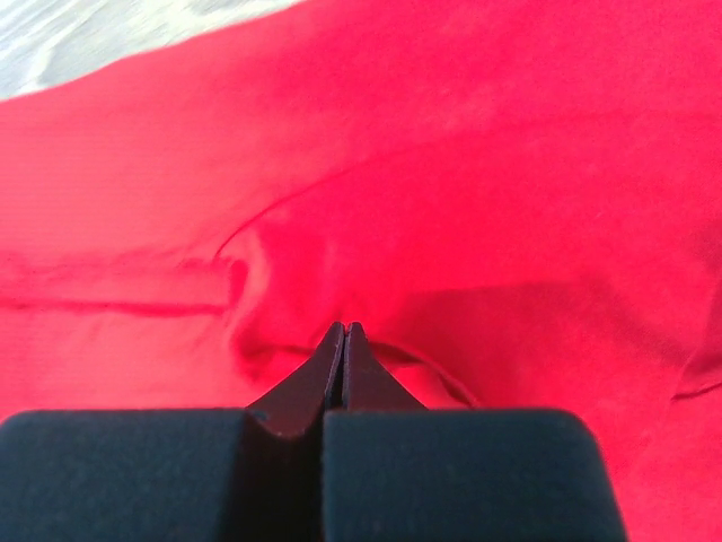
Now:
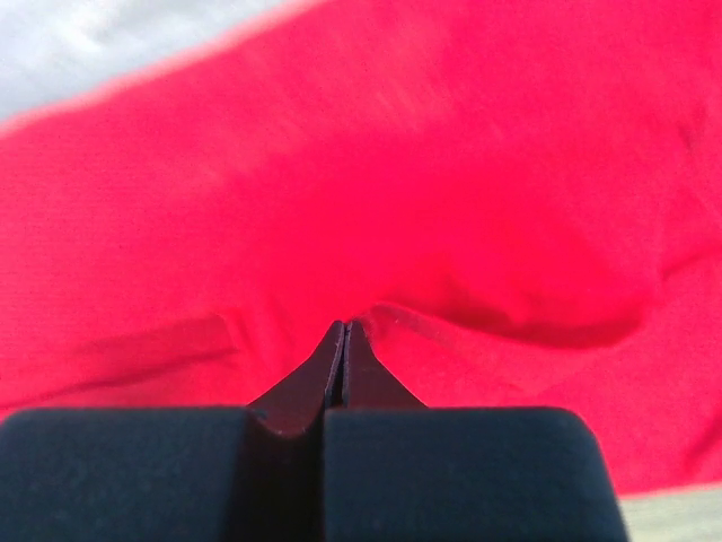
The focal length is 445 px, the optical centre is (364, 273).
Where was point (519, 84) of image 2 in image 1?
[586, 123]
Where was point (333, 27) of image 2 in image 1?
[395, 29]
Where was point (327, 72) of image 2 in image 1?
[381, 75]
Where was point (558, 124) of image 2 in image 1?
[623, 179]
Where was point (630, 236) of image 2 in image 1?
[683, 329]
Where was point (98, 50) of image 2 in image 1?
[194, 20]
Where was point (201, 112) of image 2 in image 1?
[261, 92]
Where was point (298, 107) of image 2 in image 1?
[346, 105]
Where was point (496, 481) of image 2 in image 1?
on the gripper
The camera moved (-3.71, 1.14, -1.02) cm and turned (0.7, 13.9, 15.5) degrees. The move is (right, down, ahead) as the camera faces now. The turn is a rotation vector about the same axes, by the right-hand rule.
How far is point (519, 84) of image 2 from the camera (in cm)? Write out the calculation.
Same point in image 1: (586, 123)
Lens distortion: small
Without the rotation = (586, 123) rotated by (-0.7, -13.9, -15.5) degrees = (422, 104)
Shift in x = 422 - 519 = -97 px
Pixels from centre = 422 - 364 = 58 px
Depth = (focal length · move right - pixels from centre · move ahead) / shift = (445 · (-3.71) - 58 · (-1.02)) / (-97) = (-1650.95 - (-59.16)) / (-97) = -1591.79 / (-97) = 16.4 cm
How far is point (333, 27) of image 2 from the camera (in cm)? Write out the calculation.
Same point in image 1: (395, 29)
Lens distortion: small
Without the rotation = (395, 29) rotated by (-0.7, -13.9, -15.5) degrees = (220, 44)
Shift in x = 220 - 333 = -113 px
Pixels from centre = 220 - 364 = -144 px
Depth = (focal length · move right - pixels from centre · move ahead) / shift = (445 · (-3.71) - (-144) · (-1.02)) / (-113) = (-1650.95 - 146.88) / (-113) = -1797.83 / (-113) = 15.9 cm
